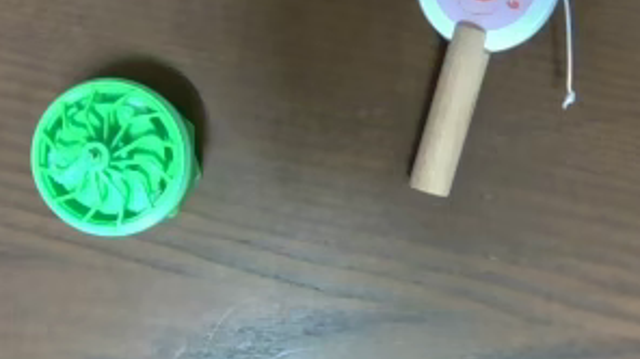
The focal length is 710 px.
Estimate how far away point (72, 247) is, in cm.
25.3
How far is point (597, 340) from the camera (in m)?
0.267
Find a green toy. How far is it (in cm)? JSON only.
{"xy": [117, 169], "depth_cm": 22.8}
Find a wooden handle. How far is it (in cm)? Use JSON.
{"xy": [468, 55], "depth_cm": 23.9}
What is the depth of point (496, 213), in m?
0.262
